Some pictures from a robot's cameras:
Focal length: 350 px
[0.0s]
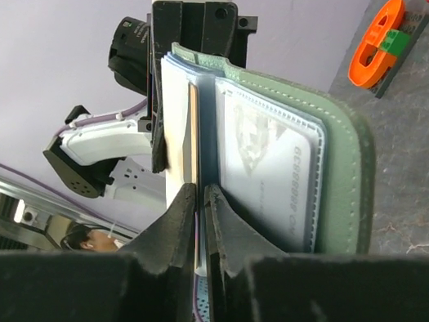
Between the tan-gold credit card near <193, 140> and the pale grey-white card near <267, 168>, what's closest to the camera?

That's the pale grey-white card.

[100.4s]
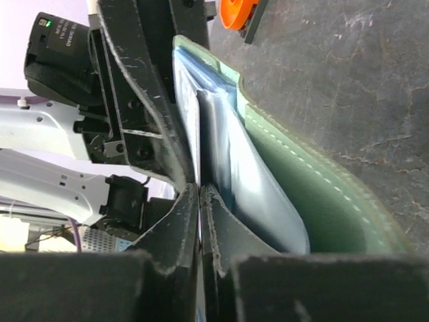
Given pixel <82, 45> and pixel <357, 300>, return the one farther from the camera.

Pixel <82, 45> is farther.

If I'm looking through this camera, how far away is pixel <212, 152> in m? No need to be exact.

0.14 m from the camera.

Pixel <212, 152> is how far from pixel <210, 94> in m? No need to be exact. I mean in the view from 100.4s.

~0.02 m

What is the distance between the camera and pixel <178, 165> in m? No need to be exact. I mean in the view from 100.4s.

Around 0.16 m.

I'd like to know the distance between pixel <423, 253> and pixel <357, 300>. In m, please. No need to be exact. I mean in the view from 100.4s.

roughly 0.16 m

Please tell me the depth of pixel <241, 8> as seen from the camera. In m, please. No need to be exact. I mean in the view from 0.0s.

I'd say 0.83 m.

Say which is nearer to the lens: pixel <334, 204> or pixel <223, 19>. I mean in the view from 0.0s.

Pixel <334, 204>, by the look of it.

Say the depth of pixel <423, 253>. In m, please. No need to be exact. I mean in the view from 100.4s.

Depth: 0.16 m.

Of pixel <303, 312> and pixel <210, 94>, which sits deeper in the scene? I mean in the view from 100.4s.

My answer is pixel <210, 94>.

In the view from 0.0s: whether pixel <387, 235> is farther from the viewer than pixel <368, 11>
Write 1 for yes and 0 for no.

0

